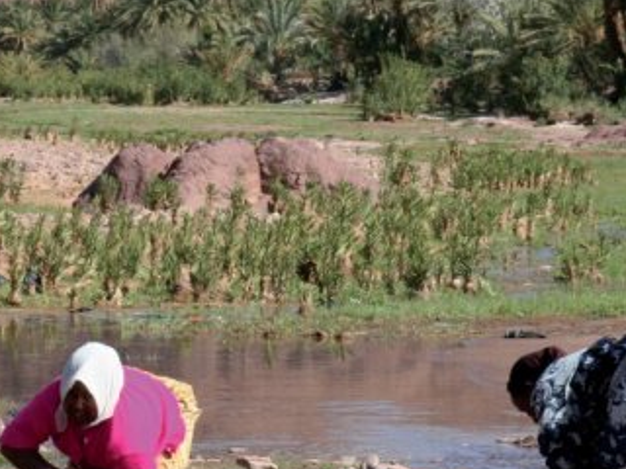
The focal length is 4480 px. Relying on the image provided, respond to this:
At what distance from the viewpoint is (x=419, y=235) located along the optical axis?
42404 millimetres

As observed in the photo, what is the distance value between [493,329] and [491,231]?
14779mm

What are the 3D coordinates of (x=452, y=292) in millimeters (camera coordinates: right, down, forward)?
(1255, 518, 40182)

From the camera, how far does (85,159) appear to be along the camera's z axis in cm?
7454

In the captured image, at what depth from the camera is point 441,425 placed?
89.3 ft

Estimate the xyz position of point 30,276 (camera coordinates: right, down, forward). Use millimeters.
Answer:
(-2550, 379, 40471)

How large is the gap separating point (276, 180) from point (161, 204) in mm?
4157

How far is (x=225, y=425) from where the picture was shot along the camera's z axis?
88.6 feet

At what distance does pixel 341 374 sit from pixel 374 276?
9.58 meters

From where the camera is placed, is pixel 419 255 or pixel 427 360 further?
pixel 419 255

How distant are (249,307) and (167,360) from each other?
19.9 feet

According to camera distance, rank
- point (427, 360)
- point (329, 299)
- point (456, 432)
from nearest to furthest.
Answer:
point (456, 432), point (427, 360), point (329, 299)

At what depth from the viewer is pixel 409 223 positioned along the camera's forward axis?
1759 inches

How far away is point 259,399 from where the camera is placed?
95.5ft

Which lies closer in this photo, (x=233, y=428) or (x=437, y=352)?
(x=233, y=428)

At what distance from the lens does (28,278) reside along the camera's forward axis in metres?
40.4

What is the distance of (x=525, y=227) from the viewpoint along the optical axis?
5249cm

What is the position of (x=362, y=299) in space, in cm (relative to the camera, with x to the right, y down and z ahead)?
(44, 57, 3924)

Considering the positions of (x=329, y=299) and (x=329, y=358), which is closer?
(x=329, y=358)

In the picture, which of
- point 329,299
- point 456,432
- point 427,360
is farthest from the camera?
point 329,299

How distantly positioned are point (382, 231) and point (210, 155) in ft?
36.8

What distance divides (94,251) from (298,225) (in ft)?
10.0

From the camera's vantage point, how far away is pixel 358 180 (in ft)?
192
